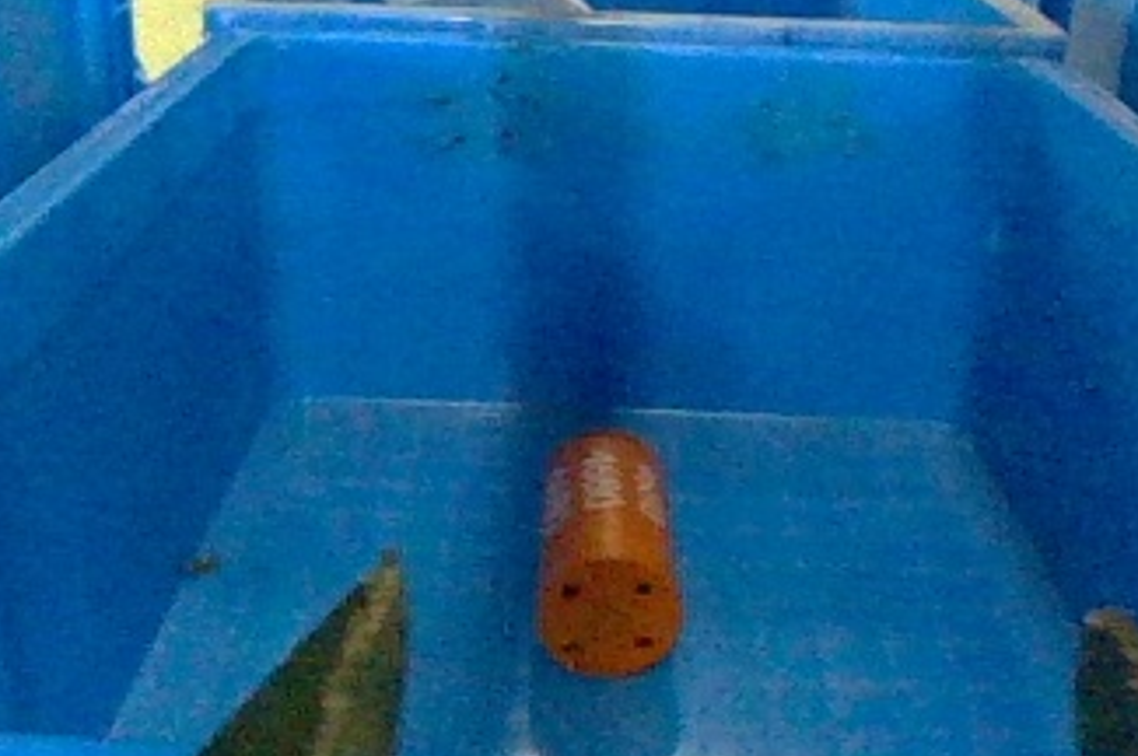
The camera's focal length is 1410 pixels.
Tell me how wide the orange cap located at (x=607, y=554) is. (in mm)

around 42 mm

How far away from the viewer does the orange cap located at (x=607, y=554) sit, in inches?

around 16.5 in

